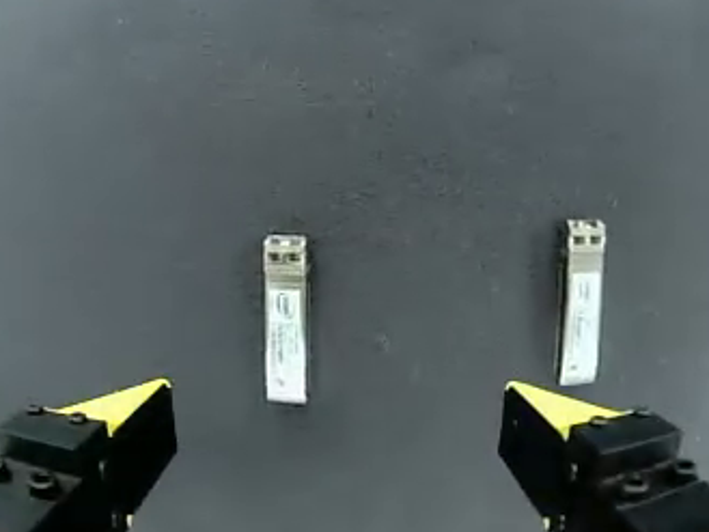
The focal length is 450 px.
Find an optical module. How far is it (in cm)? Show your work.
Position in the image: (287, 319)
Endpoints: (285, 235), (285, 403)
Size in the image = 403 - 235 = 168 px
Real size ≈ 5.8 cm
Depth = focal length × real size / size in the image = 450 × 5.8 / 168 = 15.5 cm
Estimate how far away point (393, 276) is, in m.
0.15
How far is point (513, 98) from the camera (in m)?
0.15
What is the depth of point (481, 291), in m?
0.14
